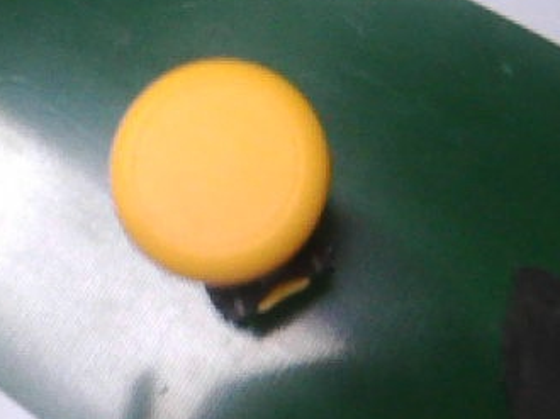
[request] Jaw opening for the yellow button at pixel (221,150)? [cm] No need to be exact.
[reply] approximately 4 cm
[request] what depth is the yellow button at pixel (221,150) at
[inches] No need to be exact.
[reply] approximately 6 in
